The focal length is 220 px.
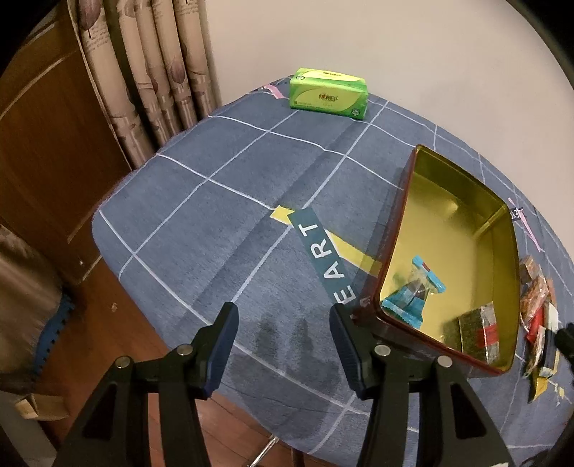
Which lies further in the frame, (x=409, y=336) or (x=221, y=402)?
(x=221, y=402)

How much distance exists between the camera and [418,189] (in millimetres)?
245

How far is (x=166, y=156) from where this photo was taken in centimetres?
27.6

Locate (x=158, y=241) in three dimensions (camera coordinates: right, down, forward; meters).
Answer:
(-0.132, -0.007, 0.208)

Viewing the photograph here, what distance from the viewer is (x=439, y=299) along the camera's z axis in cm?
17.7

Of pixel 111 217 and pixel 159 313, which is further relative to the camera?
pixel 111 217

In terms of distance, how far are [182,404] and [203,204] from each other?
0.213m

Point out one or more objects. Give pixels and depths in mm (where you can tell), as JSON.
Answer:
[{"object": "blue-wrapped snack", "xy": [413, 293], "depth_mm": 161}, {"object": "green tissue pack", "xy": [328, 93], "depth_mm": 296}, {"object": "wooden cabinet", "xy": [36, 144]}, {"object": "red label", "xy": [481, 332]}]

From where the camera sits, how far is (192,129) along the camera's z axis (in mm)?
310

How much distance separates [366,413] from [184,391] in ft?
0.508

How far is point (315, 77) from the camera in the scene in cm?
29.1

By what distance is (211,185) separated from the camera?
244 mm

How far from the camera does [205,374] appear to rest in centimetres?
6.5

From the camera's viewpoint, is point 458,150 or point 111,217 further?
point 458,150

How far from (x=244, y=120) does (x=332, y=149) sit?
15.9cm

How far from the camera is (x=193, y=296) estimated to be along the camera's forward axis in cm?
18.1

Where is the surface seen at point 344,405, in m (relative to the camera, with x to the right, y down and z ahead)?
(0.049, 0.124, 0.138)

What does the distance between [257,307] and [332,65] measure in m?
0.565
